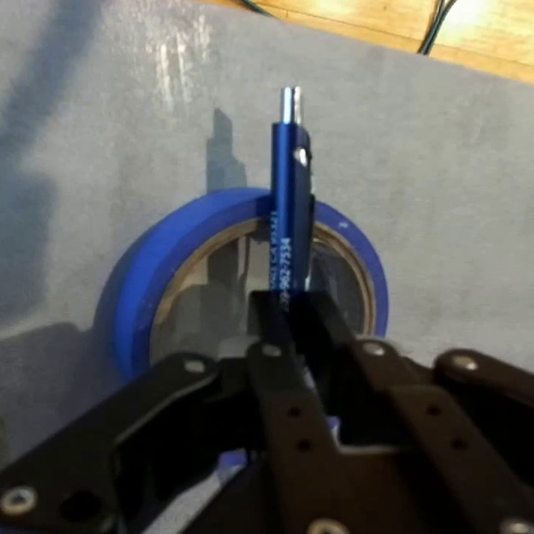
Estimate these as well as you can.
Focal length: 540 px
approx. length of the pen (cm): 6
